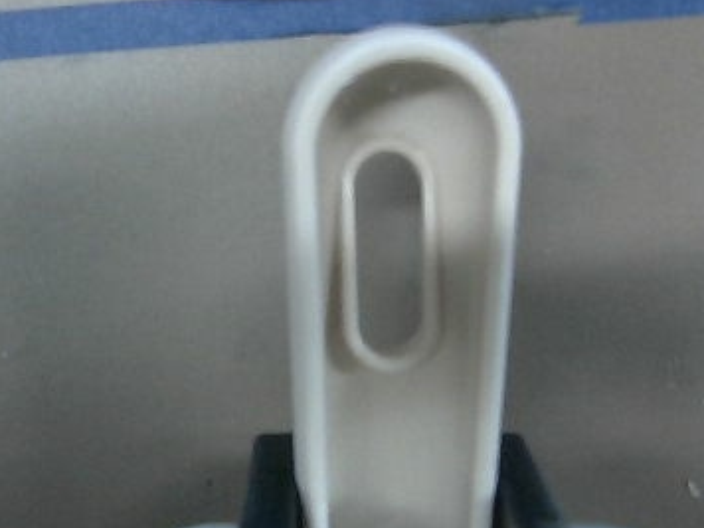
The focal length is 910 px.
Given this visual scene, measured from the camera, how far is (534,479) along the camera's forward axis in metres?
0.14

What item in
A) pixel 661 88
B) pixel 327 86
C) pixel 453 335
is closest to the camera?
pixel 327 86

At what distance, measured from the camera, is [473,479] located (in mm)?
143

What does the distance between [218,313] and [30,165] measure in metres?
0.05

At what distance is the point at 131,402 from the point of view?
0.675 feet

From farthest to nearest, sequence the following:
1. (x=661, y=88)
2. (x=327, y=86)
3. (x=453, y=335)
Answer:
1. (x=661, y=88)
2. (x=453, y=335)
3. (x=327, y=86)

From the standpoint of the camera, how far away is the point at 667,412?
20.6cm

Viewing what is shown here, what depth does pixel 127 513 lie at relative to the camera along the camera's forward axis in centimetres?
20.7

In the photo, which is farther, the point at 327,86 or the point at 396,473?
the point at 396,473

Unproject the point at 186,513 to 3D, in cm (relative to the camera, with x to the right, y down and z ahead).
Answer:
(-3.8, 5.7, 20.7)

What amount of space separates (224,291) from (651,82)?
0.10m

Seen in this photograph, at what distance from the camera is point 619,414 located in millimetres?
206

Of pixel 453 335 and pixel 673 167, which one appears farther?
pixel 673 167

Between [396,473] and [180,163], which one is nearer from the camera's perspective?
[396,473]

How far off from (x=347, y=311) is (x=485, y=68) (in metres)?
0.05

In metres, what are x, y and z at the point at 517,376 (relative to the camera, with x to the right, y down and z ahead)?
(0.037, 0.025, 0.205)

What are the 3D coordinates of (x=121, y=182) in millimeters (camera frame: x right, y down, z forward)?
(-52, -18, 203)

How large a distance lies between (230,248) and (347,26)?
5.5 cm

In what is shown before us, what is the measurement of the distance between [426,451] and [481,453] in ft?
0.05

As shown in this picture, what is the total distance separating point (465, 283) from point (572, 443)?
0.237 feet

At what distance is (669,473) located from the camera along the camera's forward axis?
0.679 feet

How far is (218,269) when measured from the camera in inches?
8.05

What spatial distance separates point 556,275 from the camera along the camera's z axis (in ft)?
0.67
